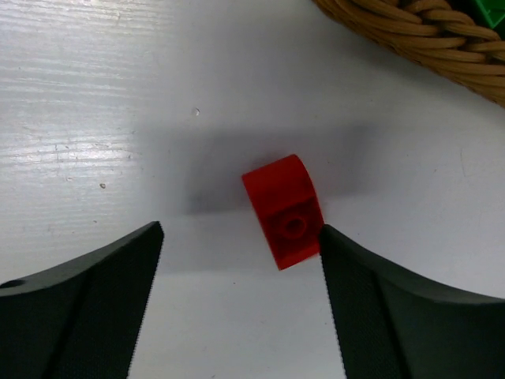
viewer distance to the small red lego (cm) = 15.4
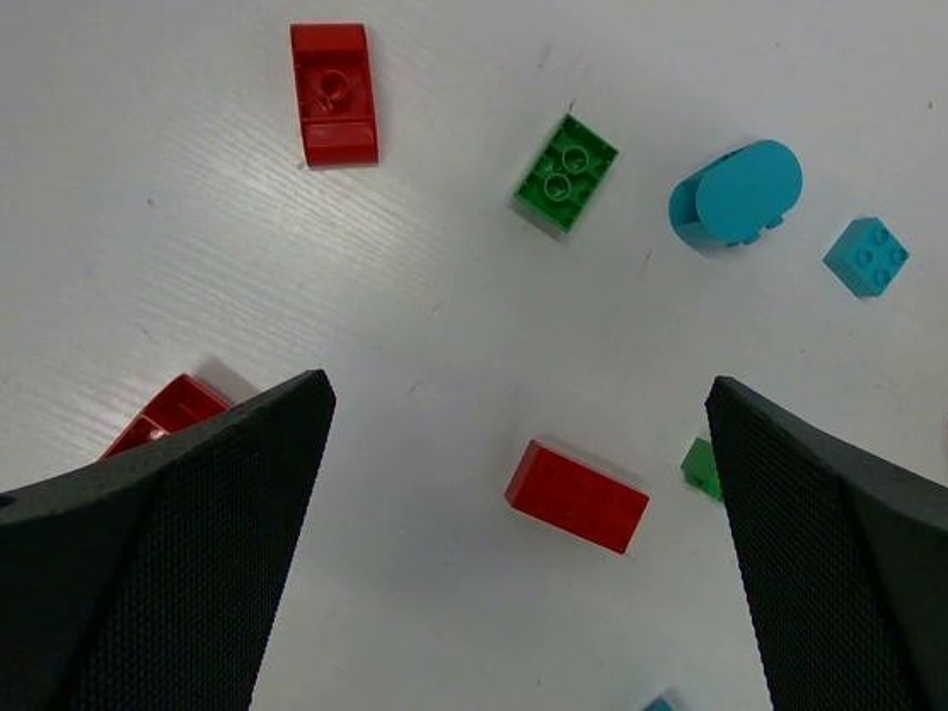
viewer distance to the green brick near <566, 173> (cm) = 31.3
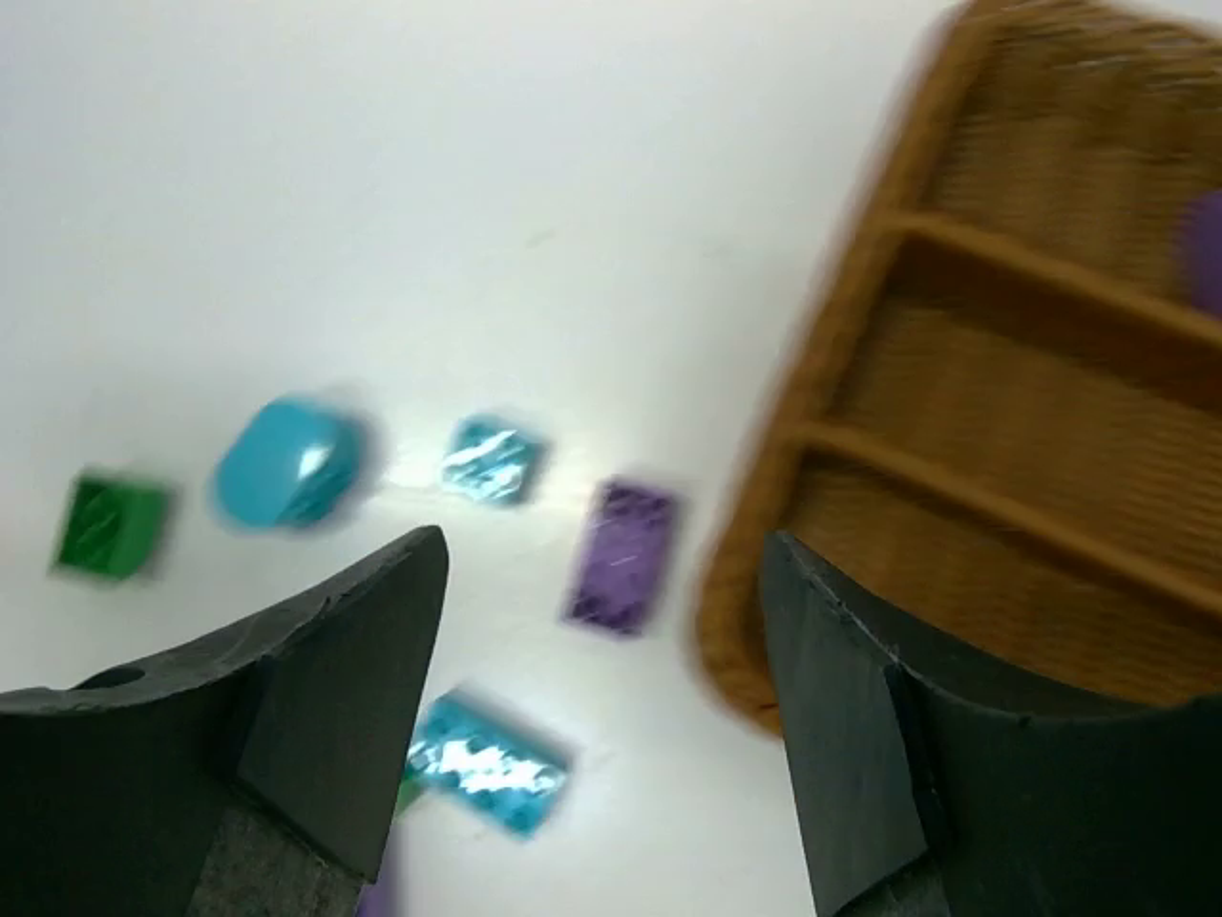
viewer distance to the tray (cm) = 31.1
